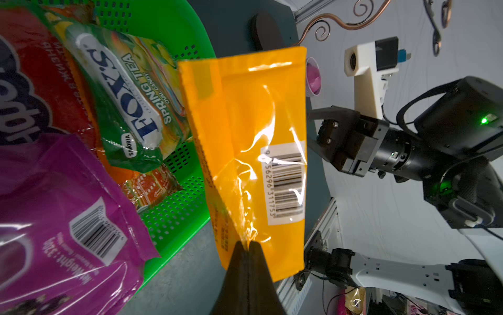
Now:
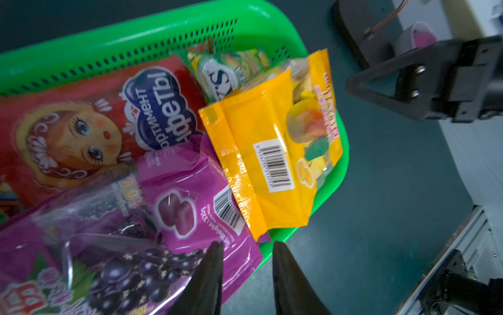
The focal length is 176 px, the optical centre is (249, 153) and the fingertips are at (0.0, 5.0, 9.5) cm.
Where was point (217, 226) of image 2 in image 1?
[71, 260]
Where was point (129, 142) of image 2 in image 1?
out of view
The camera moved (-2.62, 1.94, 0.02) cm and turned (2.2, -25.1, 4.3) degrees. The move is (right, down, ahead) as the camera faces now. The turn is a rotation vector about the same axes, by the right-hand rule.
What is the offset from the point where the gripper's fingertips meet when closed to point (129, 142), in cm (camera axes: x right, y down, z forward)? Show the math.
In image 1: out of view, so can't triangulate
Estimated depth ~ 15.8 cm
Right of the camera = (x - centre x) * depth / focal length = (129 - 249) * 15.8 / 176 = -10.8 cm
Down from the camera = (y - centre y) * depth / focal length = (142 - 153) * 15.8 / 176 = -1.0 cm
From the fingertips = (right, down, depth) - fingertips = (-10.8, -1.0, 15.8) - (0.0, 5.0, 9.5) = (-10.8, -6.0, 6.3) cm
Would the fingertips close on that exact spot? no
